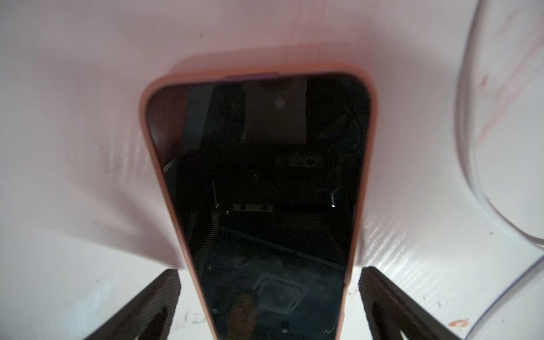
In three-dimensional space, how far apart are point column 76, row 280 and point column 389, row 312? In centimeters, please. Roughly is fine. Roughly 16 centimetres.
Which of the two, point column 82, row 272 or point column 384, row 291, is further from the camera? Point column 82, row 272.
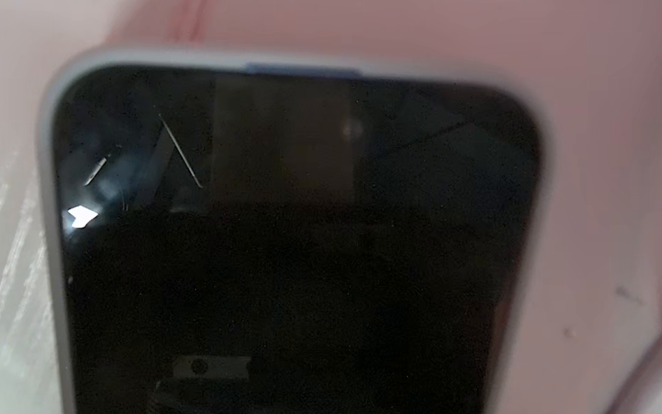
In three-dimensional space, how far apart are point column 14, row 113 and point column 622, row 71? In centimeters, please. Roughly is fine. Roughly 11 centimetres.
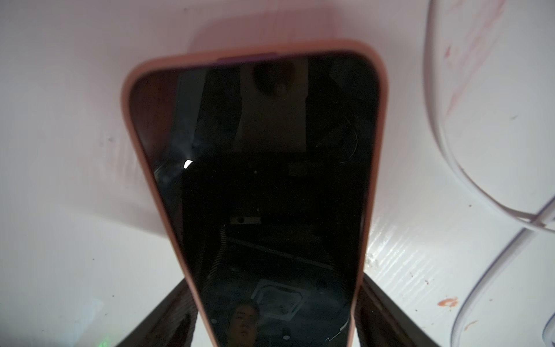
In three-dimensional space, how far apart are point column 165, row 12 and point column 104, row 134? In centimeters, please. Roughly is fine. Roughly 5 centimetres.
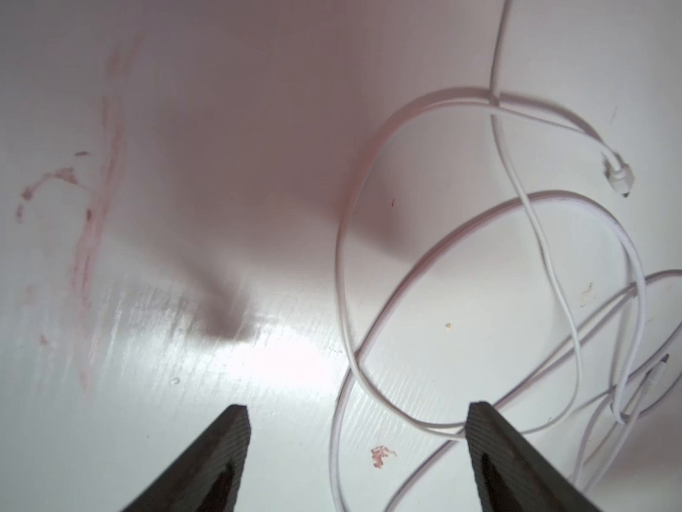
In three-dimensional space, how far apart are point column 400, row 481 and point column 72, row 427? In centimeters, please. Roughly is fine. Roughly 16 centimetres.
